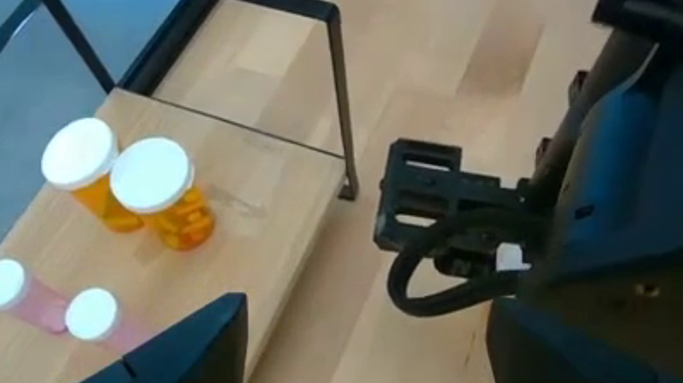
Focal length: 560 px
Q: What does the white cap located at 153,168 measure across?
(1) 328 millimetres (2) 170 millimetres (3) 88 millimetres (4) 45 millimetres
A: (4)
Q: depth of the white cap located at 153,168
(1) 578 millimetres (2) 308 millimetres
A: (2)
